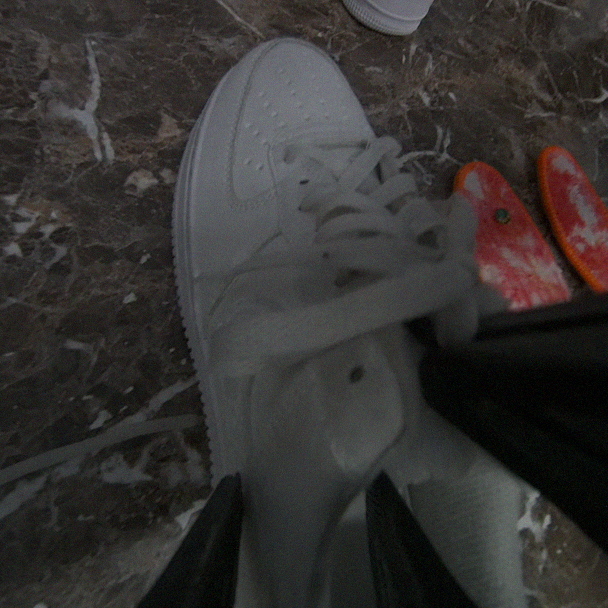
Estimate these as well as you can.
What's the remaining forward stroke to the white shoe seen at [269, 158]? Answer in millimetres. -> Approx. 90 mm.
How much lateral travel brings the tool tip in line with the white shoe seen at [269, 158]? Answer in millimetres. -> Left by 12 mm.
